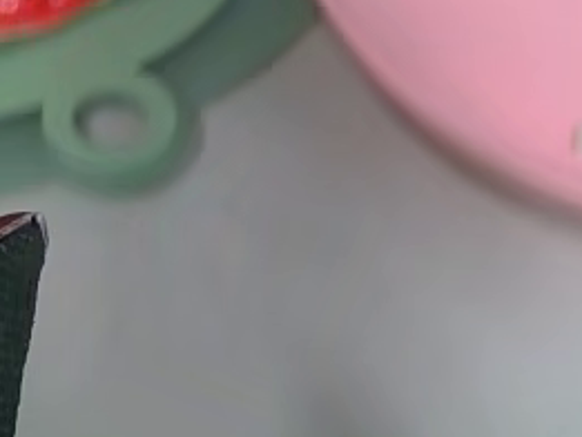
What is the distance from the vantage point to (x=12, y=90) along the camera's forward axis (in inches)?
9.02

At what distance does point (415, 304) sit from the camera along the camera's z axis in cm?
21.5

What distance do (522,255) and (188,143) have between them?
0.09m

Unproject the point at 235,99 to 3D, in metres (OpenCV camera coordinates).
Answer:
(-0.015, -0.033, 0.239)

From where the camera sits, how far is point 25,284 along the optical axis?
9.4cm

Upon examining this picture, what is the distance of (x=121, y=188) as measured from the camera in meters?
0.22

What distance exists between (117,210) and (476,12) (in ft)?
0.42

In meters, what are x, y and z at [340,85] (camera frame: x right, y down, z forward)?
(0.014, -0.037, 0.247)

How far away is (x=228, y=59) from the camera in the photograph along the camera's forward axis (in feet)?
0.81

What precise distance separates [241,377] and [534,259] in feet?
0.26

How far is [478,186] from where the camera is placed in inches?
9.21

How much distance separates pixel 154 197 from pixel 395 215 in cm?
6.1

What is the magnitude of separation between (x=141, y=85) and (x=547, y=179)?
109 millimetres

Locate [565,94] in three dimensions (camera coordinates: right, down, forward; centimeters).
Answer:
(7.9, -3.6, 25.5)

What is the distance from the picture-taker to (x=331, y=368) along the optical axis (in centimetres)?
20.4

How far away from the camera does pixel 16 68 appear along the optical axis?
9.20 inches

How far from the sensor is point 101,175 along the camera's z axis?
220 millimetres
